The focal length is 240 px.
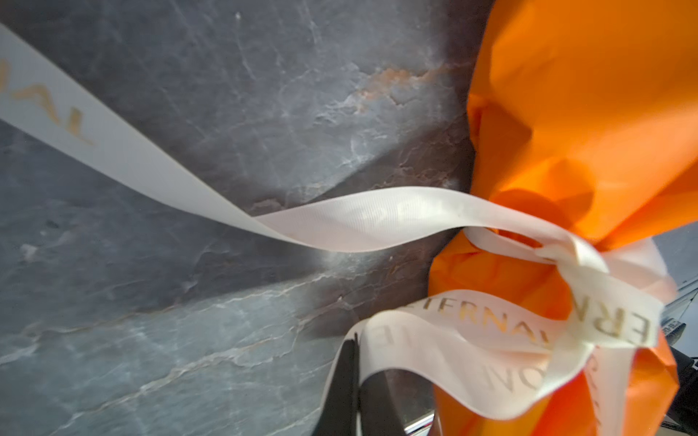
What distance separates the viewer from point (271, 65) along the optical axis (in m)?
0.081

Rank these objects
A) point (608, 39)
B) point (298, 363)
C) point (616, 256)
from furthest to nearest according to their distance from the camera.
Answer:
point (298, 363), point (616, 256), point (608, 39)

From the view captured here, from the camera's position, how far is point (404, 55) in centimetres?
9.6

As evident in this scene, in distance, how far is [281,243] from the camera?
10.6 cm

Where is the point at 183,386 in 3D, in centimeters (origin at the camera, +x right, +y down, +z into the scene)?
(-7.9, 7.4, 11.4)

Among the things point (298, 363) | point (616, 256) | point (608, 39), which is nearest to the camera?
point (608, 39)

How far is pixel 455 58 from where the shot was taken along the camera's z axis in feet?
0.344

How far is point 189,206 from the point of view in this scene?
0.087 metres

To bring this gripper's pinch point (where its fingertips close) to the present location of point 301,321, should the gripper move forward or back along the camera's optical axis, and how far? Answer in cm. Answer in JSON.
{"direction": "forward", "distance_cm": 3.2}

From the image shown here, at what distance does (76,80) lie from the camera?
6.6 cm

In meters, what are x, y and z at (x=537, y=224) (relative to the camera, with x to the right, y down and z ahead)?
(0.066, 0.003, 0.088)

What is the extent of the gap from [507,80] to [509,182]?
3.2 cm

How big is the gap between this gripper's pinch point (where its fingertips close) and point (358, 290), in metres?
0.041

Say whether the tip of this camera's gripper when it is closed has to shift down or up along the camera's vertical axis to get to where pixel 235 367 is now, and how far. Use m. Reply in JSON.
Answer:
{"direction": "down", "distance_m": 0.020}

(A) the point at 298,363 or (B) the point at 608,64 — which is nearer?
(B) the point at 608,64

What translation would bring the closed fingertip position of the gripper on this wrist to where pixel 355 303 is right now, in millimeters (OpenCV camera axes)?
(2, -5, 42)

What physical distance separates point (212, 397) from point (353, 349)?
0.090 m

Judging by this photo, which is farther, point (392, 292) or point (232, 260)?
point (392, 292)

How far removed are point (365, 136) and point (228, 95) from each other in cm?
5.1

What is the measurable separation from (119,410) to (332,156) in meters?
0.137

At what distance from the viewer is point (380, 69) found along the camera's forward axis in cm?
9.5

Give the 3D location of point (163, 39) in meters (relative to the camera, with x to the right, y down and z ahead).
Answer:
(-0.054, -0.046, 0.069)

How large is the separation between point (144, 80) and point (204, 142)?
0.021 metres

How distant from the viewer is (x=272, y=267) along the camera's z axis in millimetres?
109

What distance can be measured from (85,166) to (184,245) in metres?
0.035

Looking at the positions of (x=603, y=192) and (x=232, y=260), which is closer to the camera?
(x=603, y=192)

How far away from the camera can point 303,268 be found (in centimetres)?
11.5
